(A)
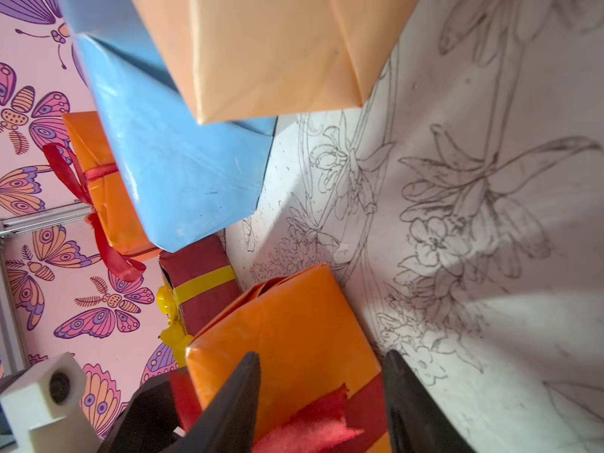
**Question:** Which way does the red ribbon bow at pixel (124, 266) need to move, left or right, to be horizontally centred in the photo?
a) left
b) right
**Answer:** b

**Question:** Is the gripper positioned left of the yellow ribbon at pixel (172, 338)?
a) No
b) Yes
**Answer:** a

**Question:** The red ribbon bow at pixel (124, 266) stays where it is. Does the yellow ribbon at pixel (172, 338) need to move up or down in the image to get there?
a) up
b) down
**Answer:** a

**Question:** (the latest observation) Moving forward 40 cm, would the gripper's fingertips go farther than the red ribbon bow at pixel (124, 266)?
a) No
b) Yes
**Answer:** b

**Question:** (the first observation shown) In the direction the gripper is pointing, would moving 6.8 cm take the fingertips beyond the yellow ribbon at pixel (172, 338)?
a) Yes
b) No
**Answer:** b

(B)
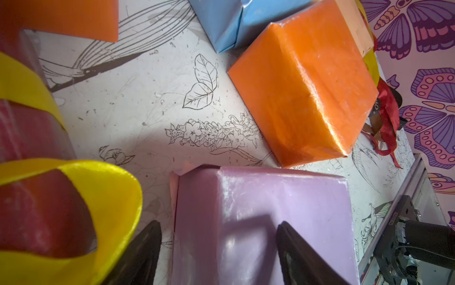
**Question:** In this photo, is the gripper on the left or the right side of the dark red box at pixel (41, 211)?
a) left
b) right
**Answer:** b

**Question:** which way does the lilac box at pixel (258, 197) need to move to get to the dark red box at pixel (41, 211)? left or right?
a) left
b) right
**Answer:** a

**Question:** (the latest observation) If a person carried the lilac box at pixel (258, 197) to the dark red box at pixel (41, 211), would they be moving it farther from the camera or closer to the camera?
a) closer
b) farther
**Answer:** a

